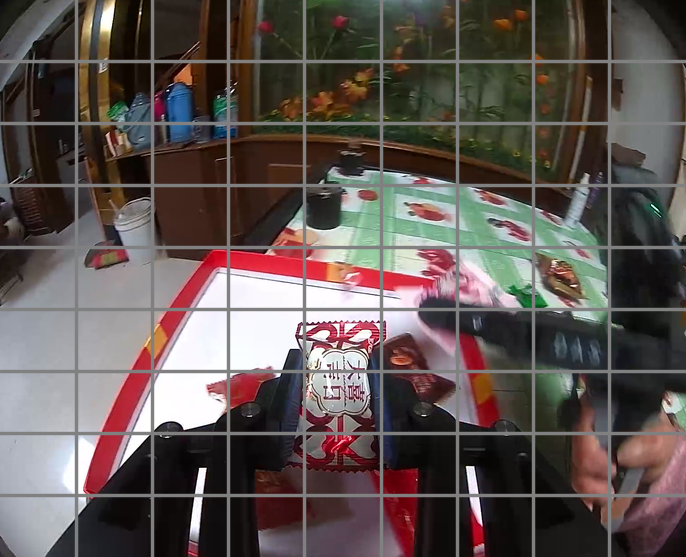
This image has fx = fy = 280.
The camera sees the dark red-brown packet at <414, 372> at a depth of 7.8 inches.
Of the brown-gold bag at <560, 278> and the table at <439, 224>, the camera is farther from the table.
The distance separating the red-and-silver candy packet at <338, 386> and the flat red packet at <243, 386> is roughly 3.3 inches.
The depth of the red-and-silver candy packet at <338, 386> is 4.1 inches.
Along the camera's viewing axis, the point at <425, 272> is 13.6 inches out.
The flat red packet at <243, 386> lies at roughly 6.2 inches from the camera.
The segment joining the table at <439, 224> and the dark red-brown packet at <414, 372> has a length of 13.4 inches.
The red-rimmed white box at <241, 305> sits 10.0 inches from the camera.
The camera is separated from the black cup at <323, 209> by 15.7 inches.
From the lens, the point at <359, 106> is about 47.1 inches away.
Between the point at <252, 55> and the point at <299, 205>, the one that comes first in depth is the point at <299, 205>.
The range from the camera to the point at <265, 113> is 49.7 inches.
